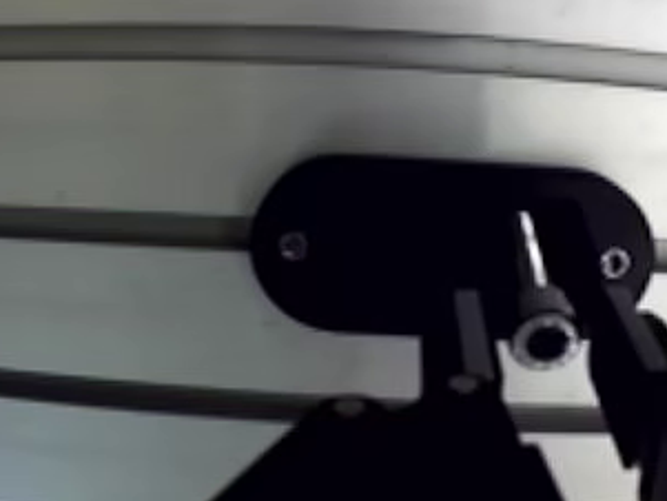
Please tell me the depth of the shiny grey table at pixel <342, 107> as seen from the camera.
The shiny grey table at pixel <342, 107> lies at roughly 21.5 cm from the camera.
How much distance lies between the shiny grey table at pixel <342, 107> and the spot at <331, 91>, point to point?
In the real scene, the shiny grey table at pixel <342, 107> and the spot at <331, 91> are separated by 0.5 cm, point to point.
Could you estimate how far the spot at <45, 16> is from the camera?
In this image, the depth of the spot at <45, 16> is roughly 21.2 cm.
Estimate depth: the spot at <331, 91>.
From the viewpoint of this photo, the spot at <331, 91> is 21.4 cm away.
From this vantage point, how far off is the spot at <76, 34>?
The scene depth at the spot at <76, 34> is 21.7 cm.
